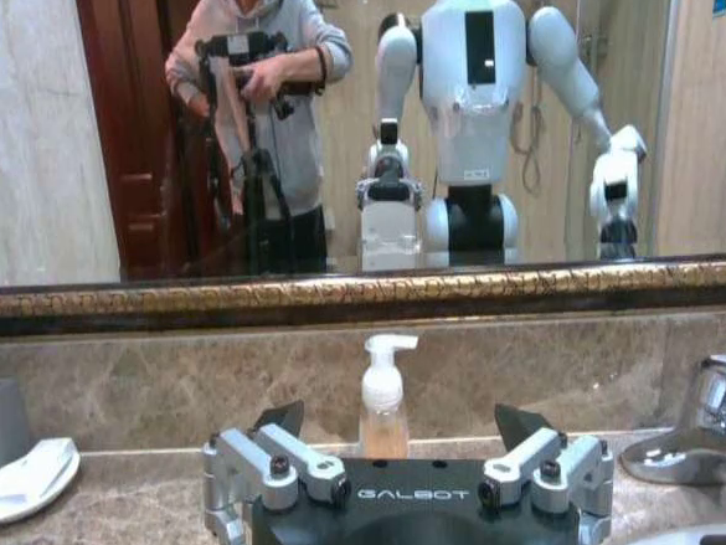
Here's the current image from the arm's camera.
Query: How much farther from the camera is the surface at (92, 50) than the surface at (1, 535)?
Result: The surface at (92, 50) is farther by 48.8 centimeters.
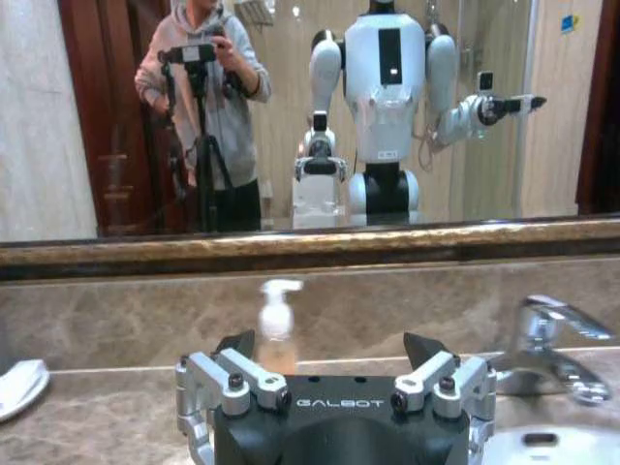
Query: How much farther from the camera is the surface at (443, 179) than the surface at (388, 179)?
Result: The surface at (443, 179) is farther by 130.4 centimeters.
